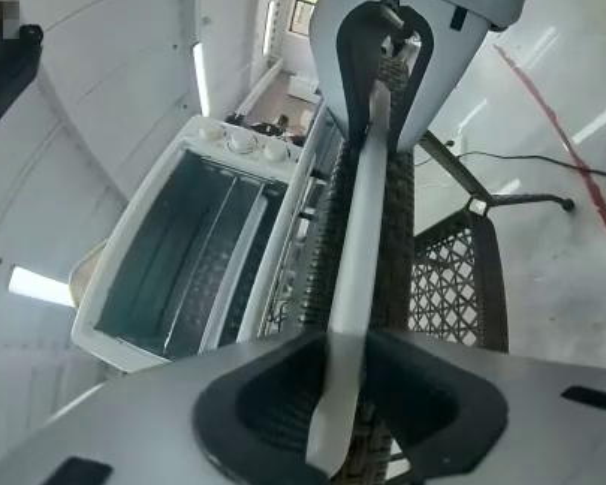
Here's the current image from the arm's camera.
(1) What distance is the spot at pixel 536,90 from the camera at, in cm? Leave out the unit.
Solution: 45.5
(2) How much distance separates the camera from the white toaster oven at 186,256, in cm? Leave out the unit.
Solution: 50.9
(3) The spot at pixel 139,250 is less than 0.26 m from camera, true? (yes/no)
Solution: no
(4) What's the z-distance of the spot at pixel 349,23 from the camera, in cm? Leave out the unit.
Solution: 9.8
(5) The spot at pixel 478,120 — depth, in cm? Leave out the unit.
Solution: 78.8
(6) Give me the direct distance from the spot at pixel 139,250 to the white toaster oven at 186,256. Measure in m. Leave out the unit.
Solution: 0.159
